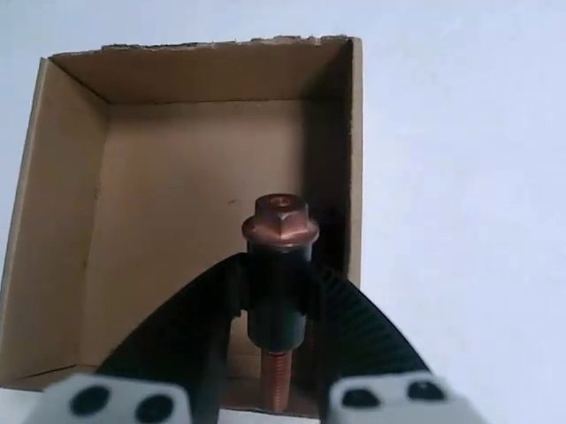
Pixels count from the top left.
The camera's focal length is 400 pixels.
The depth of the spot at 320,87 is 21.2 centimeters.
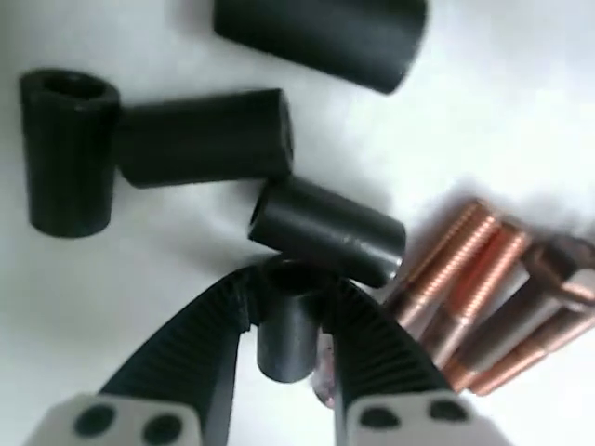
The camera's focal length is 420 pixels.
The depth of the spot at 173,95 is 10.3 centimeters.
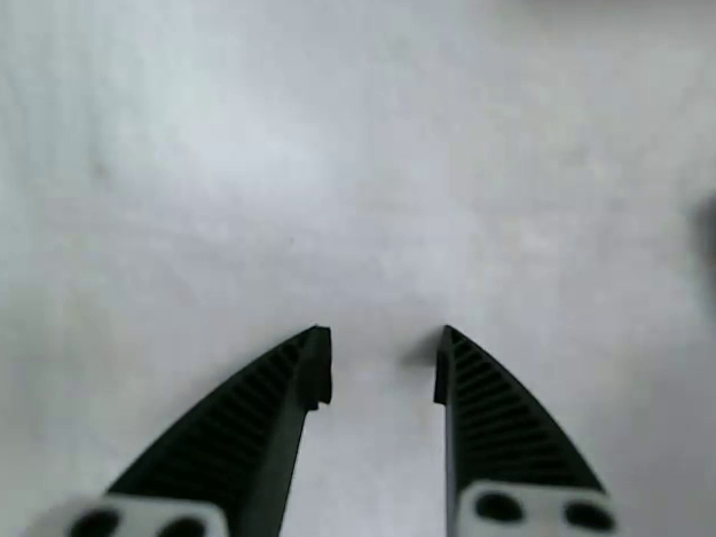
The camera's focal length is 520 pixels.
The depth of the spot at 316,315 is 12.3 centimeters.
